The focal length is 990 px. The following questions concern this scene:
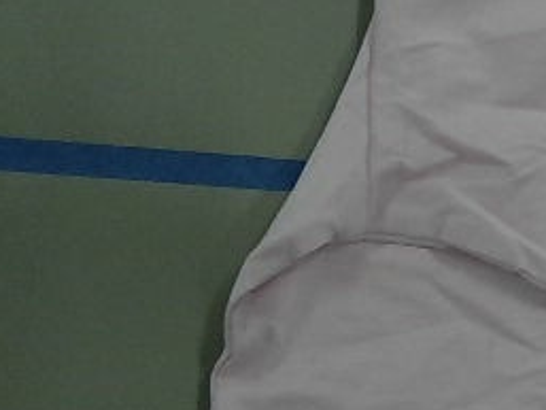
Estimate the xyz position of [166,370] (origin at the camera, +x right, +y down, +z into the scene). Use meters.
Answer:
(-0.029, 0.047, 0.287)

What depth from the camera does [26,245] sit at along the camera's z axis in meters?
0.291

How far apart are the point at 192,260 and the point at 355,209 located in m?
0.050

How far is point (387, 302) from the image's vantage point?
11.36 inches

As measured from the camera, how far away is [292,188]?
0.297 metres

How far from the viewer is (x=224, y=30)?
0.305 m

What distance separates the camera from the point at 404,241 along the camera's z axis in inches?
11.54

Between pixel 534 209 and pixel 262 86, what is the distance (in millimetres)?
91

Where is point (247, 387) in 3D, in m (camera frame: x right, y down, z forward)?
(-0.007, 0.051, 0.282)

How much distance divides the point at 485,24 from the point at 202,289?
121mm

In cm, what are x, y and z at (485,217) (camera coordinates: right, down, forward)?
(6.4, 0.4, 29.2)

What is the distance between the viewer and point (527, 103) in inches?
11.97

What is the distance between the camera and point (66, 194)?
11.58 inches

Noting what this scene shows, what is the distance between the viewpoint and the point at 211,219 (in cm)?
29.5

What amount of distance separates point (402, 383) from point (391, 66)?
0.314ft

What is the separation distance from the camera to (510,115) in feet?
0.993

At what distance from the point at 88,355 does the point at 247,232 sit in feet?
0.183

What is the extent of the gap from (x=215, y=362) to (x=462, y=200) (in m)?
0.086
